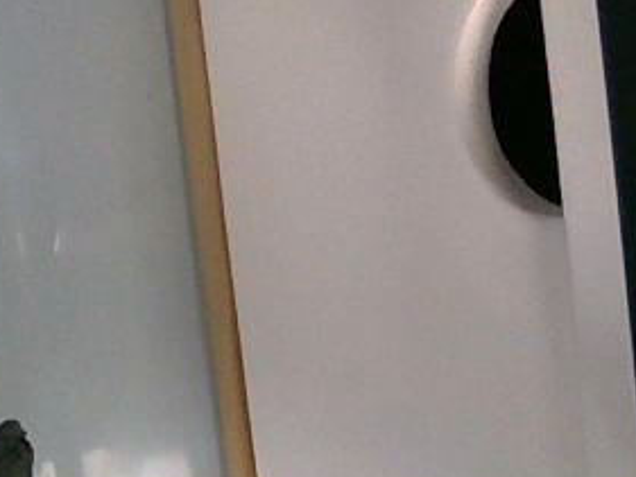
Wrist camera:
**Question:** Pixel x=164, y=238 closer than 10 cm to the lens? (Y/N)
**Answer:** N

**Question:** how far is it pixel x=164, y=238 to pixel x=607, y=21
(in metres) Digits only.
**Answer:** 0.149

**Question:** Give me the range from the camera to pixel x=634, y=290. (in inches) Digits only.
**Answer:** 3.1

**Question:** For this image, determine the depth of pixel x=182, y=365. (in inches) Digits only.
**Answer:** 8.4

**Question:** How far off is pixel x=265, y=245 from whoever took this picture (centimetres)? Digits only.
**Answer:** 19.4

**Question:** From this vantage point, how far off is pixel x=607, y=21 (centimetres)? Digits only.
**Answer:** 7.8

